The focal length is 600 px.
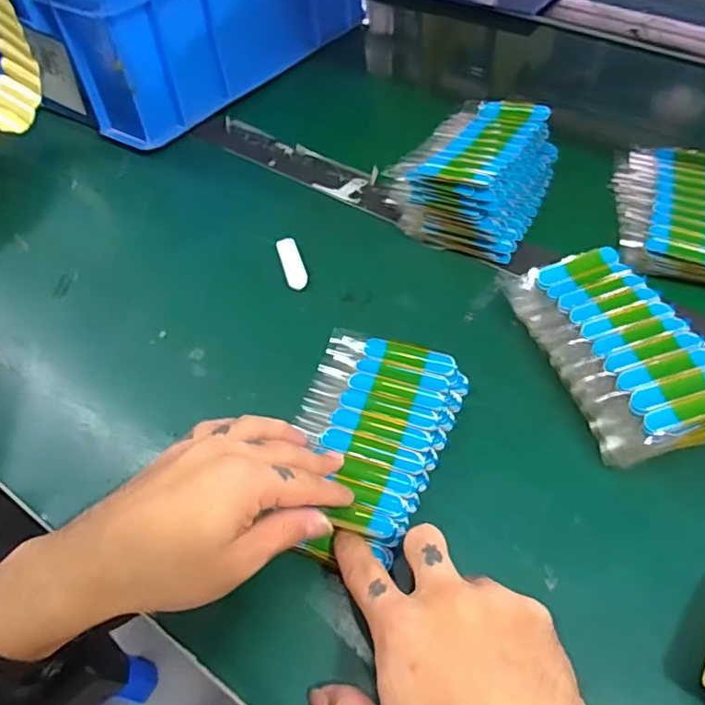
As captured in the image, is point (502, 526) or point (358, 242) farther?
point (358, 242)

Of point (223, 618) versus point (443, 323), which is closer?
point (223, 618)

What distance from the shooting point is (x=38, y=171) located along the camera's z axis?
0.605 metres

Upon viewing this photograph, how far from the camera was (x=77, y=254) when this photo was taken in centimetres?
52.3

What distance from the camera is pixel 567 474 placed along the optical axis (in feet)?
1.153

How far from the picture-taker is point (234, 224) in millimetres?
529

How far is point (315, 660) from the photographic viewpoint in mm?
298

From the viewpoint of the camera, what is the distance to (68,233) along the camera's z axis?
1.788ft

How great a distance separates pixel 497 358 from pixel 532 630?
21.0cm

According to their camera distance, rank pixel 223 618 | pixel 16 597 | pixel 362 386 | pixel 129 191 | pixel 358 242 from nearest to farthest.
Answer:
pixel 16 597 → pixel 223 618 → pixel 362 386 → pixel 358 242 → pixel 129 191

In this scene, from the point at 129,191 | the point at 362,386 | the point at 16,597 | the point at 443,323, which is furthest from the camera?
the point at 129,191

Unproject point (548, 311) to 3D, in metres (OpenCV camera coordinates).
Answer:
(0.137, -0.027, 0.408)

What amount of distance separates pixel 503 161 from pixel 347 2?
414 mm

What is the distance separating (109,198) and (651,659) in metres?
0.563

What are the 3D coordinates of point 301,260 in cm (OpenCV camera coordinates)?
(-4.0, -7.3, 49.5)

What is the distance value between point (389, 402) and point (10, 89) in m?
0.524

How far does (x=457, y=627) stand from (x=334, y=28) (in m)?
0.727

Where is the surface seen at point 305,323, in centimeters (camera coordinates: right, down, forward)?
(-3.4, -2.0, 45.4)

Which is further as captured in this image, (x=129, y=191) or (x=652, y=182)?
(x=129, y=191)

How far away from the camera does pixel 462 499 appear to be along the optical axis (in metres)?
0.349

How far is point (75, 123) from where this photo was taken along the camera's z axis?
64.7 centimetres

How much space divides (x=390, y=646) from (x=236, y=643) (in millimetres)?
114

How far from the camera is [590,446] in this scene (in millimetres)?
358
